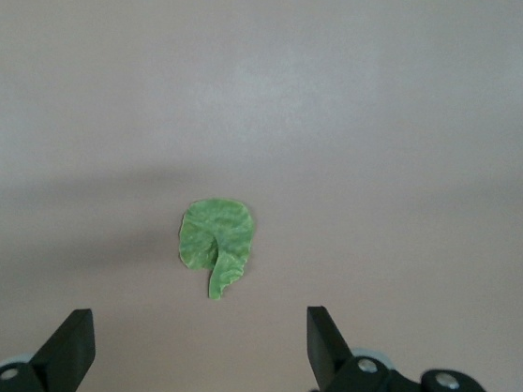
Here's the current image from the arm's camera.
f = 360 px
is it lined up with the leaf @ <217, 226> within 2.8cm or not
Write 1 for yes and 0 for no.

0

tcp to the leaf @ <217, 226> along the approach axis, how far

around 35.2cm

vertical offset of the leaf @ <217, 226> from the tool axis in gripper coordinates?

down 4.7cm

